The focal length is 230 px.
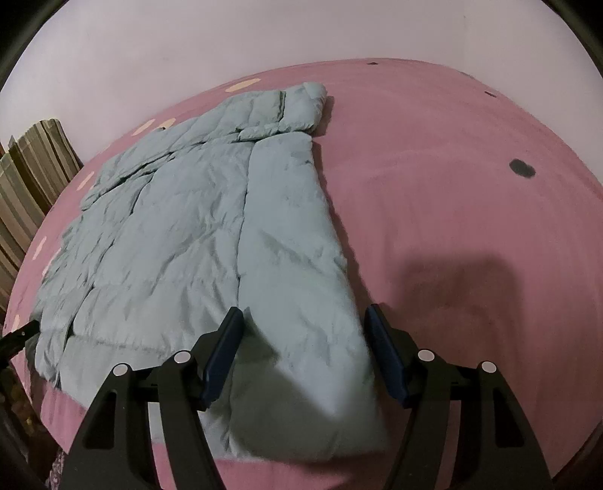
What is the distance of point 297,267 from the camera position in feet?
0.405

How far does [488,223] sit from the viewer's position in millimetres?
133

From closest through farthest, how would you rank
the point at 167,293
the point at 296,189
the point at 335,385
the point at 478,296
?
the point at 335,385 < the point at 478,296 < the point at 167,293 < the point at 296,189

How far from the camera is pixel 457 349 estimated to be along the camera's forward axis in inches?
3.58

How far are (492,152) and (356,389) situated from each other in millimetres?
279

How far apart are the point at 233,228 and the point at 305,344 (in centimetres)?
9.6

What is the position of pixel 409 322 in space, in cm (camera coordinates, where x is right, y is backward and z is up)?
(5.3, -10.7, -3.5)

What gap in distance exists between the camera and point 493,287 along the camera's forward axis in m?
0.106

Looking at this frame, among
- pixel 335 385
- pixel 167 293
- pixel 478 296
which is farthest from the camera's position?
pixel 167 293

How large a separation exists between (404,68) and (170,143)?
624 millimetres

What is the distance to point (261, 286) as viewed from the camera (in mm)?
122

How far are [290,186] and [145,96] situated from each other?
968 mm

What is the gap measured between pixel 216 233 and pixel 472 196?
200mm

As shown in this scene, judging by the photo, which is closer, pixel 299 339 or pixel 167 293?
pixel 299 339

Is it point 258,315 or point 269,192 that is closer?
point 258,315

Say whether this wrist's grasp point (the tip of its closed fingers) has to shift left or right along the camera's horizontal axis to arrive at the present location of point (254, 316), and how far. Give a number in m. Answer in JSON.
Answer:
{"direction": "left", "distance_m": 0.027}

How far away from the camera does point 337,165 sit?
19.5 cm

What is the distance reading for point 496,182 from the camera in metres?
0.154

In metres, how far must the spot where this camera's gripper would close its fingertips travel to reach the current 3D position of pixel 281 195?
0.087

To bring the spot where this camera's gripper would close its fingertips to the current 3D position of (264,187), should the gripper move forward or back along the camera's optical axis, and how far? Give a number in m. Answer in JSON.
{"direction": "forward", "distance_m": 0.044}

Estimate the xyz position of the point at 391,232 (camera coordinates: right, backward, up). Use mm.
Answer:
(55, -143, 14)

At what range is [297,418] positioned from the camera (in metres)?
0.080

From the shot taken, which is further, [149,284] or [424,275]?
[149,284]

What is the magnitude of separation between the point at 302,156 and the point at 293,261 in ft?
0.368

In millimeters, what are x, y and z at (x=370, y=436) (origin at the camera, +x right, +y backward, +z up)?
(27, -72, -75)

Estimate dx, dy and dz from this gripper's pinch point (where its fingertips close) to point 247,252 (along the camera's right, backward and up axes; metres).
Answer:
(-0.036, -0.009, 0.038)

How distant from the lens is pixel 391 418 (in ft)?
0.268
